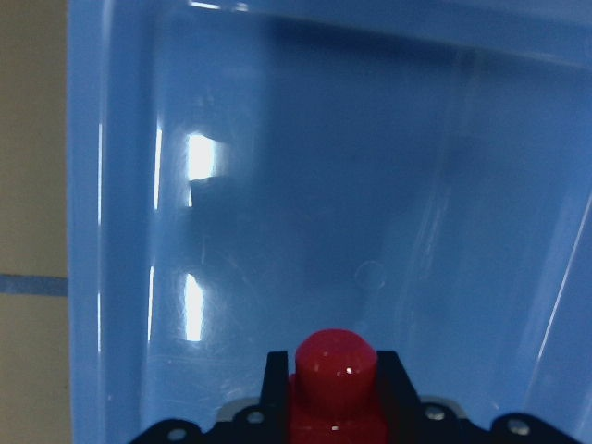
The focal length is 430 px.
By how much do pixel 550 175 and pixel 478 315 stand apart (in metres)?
0.082

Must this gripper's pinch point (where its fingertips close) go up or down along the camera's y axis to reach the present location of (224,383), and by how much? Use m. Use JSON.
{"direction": "down", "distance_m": 0.027}

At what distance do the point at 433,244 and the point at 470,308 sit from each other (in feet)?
0.147

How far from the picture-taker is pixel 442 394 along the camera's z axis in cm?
24.6

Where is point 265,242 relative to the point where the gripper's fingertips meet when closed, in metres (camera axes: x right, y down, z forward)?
(-0.028, -0.048, 0.046)

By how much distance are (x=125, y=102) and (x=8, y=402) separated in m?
0.166

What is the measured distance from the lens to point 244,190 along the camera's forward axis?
0.198m

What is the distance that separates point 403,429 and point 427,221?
12.2 centimetres

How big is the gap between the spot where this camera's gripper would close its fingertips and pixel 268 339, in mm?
68

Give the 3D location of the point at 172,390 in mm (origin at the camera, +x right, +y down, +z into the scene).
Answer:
(-66, 87, 223)

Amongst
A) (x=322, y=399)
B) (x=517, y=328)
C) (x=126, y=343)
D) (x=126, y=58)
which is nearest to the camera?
(x=322, y=399)

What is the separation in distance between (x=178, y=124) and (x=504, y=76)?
0.489 ft

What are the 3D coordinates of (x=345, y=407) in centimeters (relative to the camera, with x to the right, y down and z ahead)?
(1.4, 5.5, 12.9)

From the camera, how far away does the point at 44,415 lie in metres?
0.220

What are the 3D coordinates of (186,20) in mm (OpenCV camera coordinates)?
(-45, -82, 174)

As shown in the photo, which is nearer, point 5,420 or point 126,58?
point 126,58

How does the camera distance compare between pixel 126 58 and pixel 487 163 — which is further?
pixel 487 163

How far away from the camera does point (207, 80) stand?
0.598ft

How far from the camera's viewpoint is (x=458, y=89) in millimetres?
196

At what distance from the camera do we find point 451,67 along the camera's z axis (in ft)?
0.632

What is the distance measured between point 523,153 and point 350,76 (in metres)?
0.094

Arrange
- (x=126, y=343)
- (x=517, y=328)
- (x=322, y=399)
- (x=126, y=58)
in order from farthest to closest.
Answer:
(x=517, y=328)
(x=126, y=343)
(x=126, y=58)
(x=322, y=399)

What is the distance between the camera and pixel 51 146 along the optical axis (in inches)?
7.22

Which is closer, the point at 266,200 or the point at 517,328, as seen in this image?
the point at 266,200

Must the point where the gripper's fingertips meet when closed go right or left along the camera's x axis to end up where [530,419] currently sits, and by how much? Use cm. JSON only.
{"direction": "right", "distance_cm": 4.5}

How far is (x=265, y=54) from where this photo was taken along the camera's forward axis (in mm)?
182

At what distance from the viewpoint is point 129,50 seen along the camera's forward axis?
162mm
